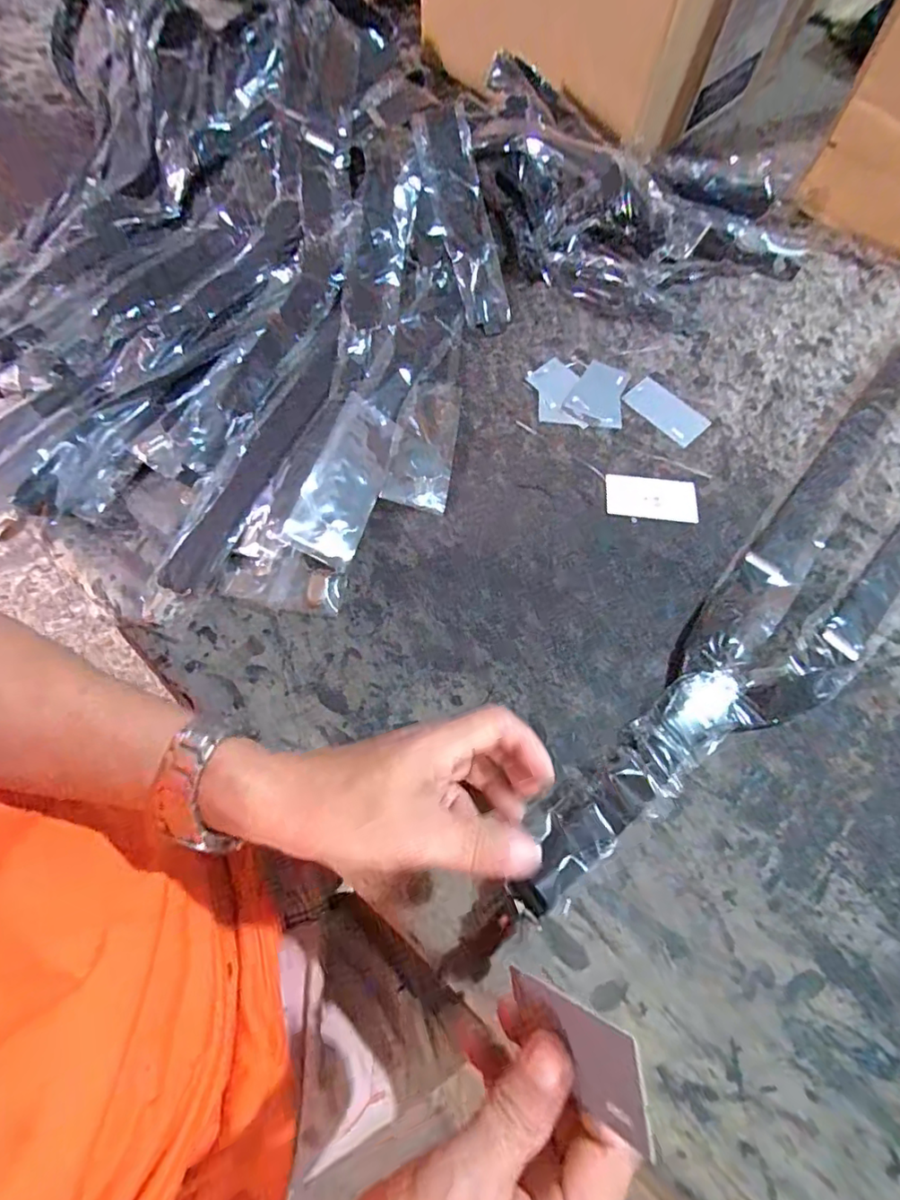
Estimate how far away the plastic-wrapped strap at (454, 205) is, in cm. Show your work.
Opposite edges: (433, 108), (488, 334)
Real span ≈ 21.3 cm
Span in pixels = √((488 - 433)² + (334 - 108)²) = 233 px
Focal length ≈ 550 px
Depth = focal length · real span / span in pixels = 550 · 21.3 / 233 = 50.3 cm
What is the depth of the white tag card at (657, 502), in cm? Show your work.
Opposite edges: (605, 495), (697, 503)
Real span ≈ 7.3 cm
Span in pixels = √((697 - 605)² + (503 - 495)²) = 92 px
Depth = focal length · real span / span in pixels = 550 · 7.3 / 92 = 43.6 cm
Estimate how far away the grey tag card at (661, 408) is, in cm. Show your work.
Opposite edges: (634, 385), (699, 436)
Real span ≈ 7.2 cm
Span in pixels = √((699 - 634)² + (436 - 385)²) = 83 px
Depth = focal length · real span / span in pixels = 550 · 7.2 / 83 = 47.7 cm
